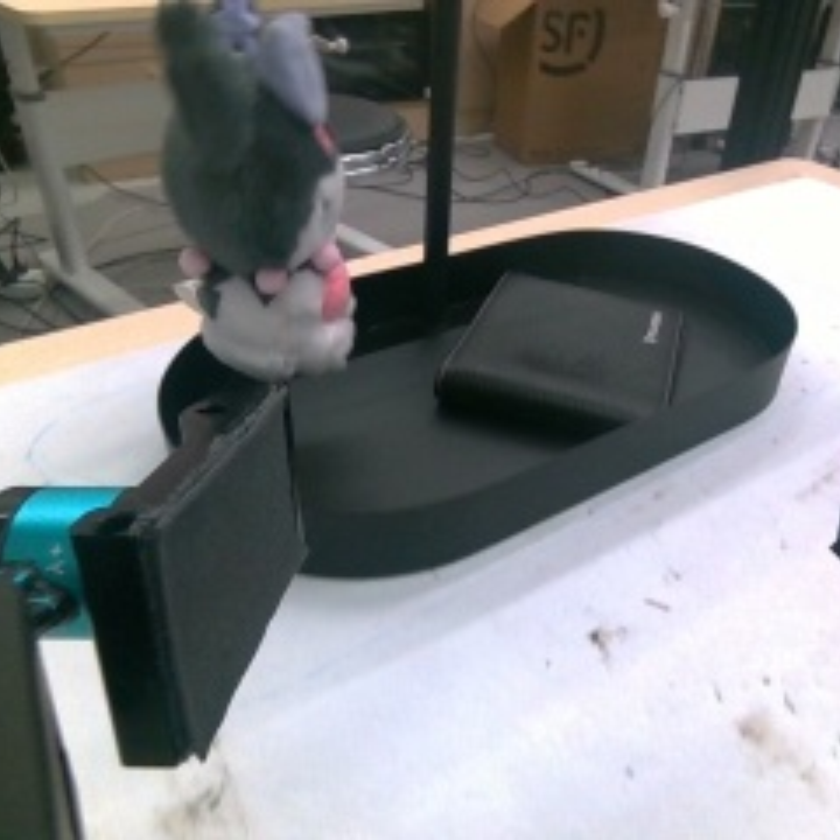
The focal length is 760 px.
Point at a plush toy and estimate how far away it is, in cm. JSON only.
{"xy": [253, 180], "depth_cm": 23.1}
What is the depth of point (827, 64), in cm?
228.2
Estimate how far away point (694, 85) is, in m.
2.136
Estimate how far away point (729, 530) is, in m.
0.281
